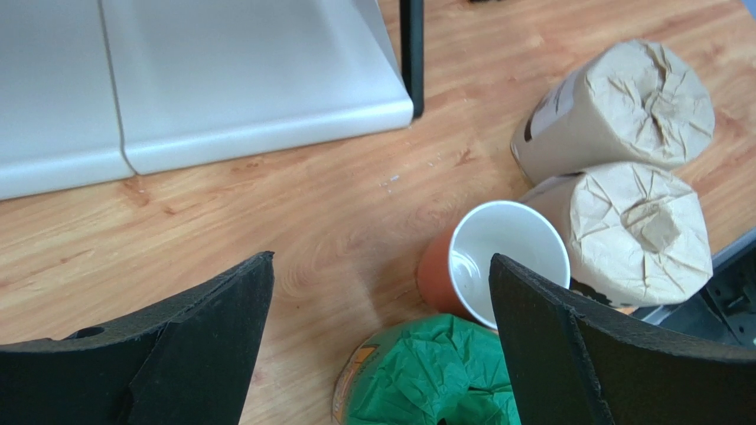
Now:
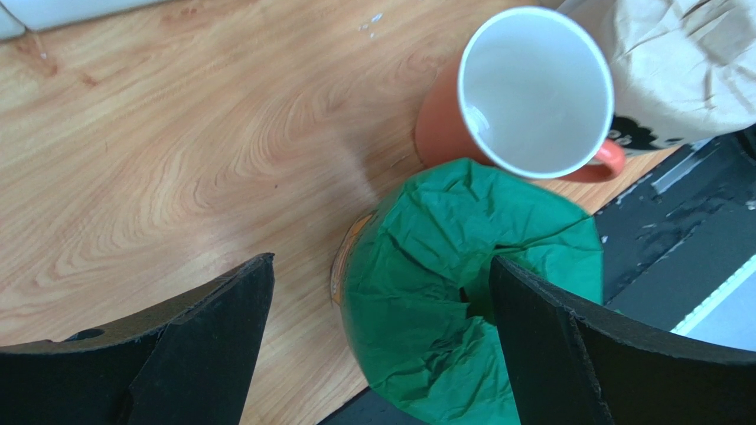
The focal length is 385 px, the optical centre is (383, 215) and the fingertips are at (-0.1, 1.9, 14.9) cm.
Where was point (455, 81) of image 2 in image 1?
[448, 245]
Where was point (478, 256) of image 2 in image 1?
[454, 395]
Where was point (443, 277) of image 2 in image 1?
[424, 412]
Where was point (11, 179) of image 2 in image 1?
[93, 283]
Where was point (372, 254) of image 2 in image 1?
[371, 386]
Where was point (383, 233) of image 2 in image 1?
[381, 370]
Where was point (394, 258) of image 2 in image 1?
[387, 391]
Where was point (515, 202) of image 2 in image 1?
[487, 352]
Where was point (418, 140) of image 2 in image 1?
[419, 279]
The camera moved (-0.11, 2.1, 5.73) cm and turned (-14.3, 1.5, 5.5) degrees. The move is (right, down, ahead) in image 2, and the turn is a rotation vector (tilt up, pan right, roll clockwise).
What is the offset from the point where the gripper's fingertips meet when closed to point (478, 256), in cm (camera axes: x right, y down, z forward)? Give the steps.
Same point in image 1: (454, 395)
Lens distortion: small
Corrected for the turn = (454, 395) rotated by (14.3, -1.5, -5.5) degrees = (450, 281)
Shift in x = 450 - 478 = -28 px
Pixels from centre = 450 - 383 = 67 px
Depth = (focal length * move right - pixels from centre * move ahead) / shift = (385 * (-0.11) - 67 * 5.73) / (-28) = (-42.35 - 383.91) / (-28) = -426.26 / (-28) = 15.2 cm
Right of the camera = (x - centre x) * depth / focal length = (478 - 383) * 15.2 / 385 = 3.8 cm
Down from the camera = (y - centre y) * depth / focal length = (256 - 215) * 15.2 / 385 = 1.6 cm
Offset = (right, down, depth) - fingertips = (3.8, 1.6, 15.2) - (-0.1, 1.9, 14.9) = (3.9, -0.3, 0.3) cm
Between the fingers? maybe
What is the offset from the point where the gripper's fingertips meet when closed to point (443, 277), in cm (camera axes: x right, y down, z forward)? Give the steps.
Same point in image 1: (424, 412)
Lens distortion: small, but the shift is too small to rely on once the turn is undone
Estimated depth ~ 14.6 cm
Right of the camera = (x - centre x) * depth / focal length = (443 - 383) * 14.6 / 385 = 2.3 cm
Down from the camera = (y - centre y) * depth / focal length = (277 - 215) * 14.6 / 385 = 2.4 cm
Offset = (right, down, depth) - fingertips = (2.3, 2.4, 14.6) - (-0.1, 1.9, 14.9) = (2.4, 0.5, -0.3) cm
Between the fingers? maybe
